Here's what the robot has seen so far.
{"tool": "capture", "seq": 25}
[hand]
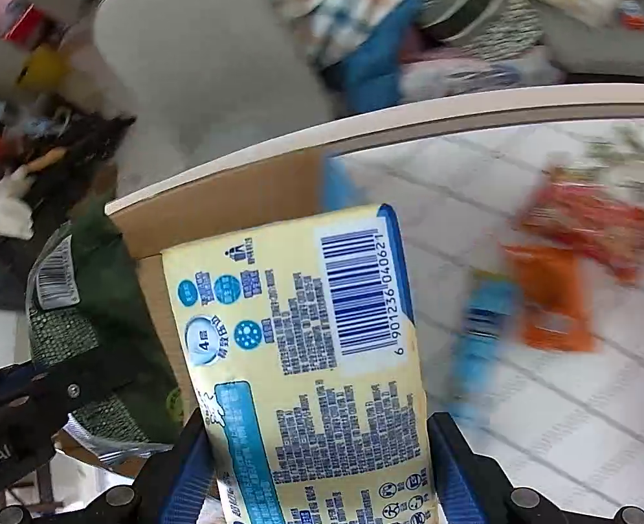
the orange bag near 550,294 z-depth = 0.261 m
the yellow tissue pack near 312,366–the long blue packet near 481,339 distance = 0.226 m
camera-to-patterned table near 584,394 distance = 0.259 m
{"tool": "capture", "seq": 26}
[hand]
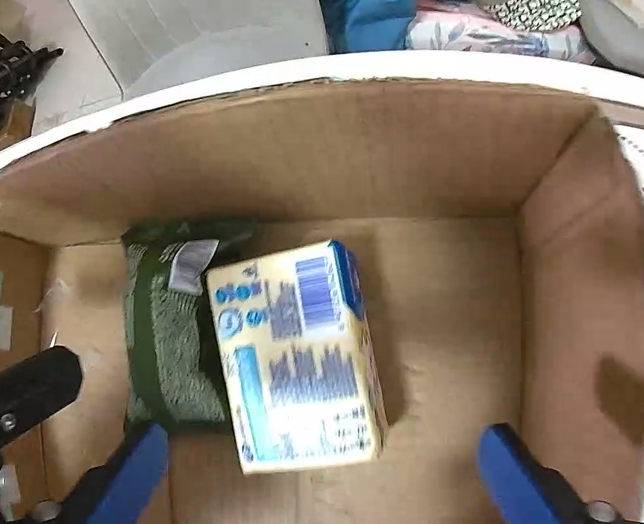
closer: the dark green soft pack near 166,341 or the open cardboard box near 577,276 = The open cardboard box
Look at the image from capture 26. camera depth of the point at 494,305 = 0.188 m
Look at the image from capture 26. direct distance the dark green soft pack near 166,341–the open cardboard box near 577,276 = 0.177 m
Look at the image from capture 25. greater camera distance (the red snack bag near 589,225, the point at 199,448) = The red snack bag near 589,225
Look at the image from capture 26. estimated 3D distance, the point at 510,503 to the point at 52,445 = 0.288 m
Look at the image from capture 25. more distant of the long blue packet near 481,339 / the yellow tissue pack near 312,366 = The long blue packet
